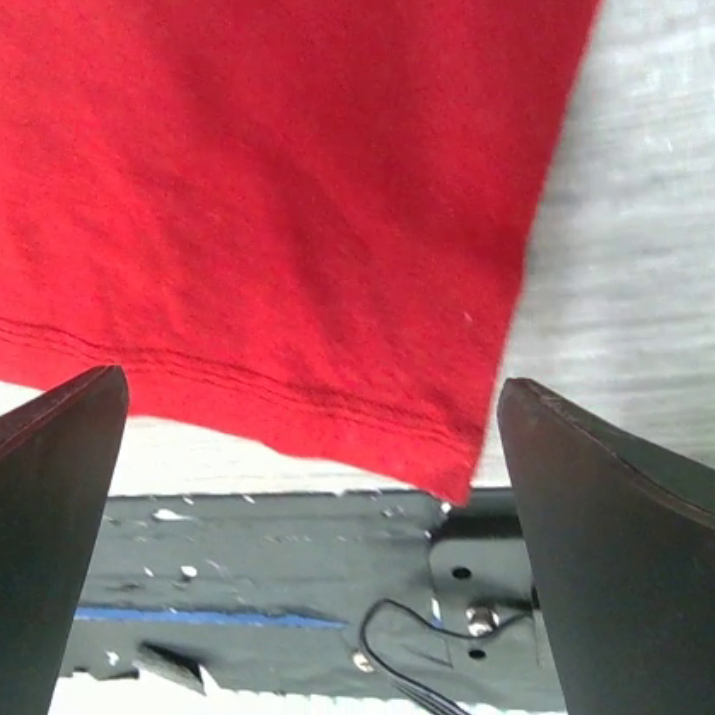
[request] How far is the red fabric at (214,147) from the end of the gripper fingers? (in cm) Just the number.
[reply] 6.3
